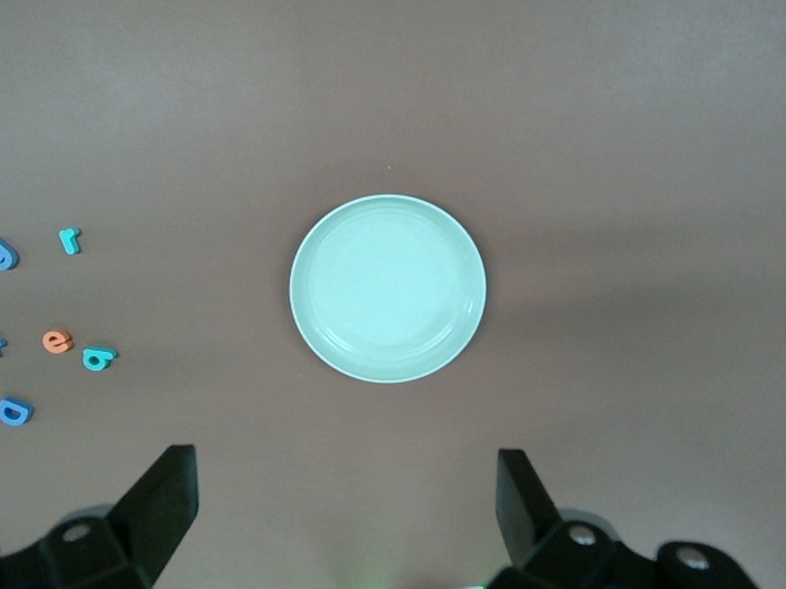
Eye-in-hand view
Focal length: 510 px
Q: Along the gripper's pointing direction, how far is the fingertip plane from the green plate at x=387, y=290?
A: Approx. 376 millimeters
Q: Tell me whether the green plate is left or right of the end effector.
A: Right
